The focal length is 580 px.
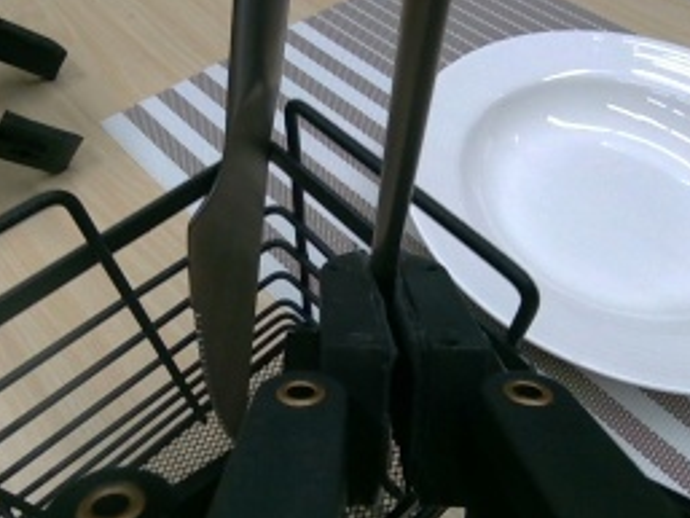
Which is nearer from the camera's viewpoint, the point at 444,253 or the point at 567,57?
the point at 444,253

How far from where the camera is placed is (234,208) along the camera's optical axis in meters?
0.126

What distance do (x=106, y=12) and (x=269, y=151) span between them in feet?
1.125

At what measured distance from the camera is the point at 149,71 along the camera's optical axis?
35.6cm

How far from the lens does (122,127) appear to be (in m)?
0.326

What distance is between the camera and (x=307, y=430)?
65mm

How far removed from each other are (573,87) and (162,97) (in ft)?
0.756

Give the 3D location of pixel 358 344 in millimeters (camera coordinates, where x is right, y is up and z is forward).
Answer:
(2, -11, 78)

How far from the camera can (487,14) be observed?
1.287 ft

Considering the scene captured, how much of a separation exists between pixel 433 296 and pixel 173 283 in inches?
7.70

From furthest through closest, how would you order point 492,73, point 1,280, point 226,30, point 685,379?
point 226,30 → point 492,73 → point 1,280 → point 685,379

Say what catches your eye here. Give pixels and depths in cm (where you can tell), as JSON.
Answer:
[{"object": "slim grey metal utensil handle", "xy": [414, 100]}, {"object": "flat metal knife", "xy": [237, 221]}, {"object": "smooth round white plate", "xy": [685, 191], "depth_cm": 29.1}]

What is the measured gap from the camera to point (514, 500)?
0.063 meters

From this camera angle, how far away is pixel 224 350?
0.160 metres

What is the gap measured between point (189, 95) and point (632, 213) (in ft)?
0.816

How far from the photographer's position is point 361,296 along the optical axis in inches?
3.66

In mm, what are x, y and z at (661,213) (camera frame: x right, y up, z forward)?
(152, 22, 283)

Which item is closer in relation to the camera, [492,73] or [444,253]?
[444,253]
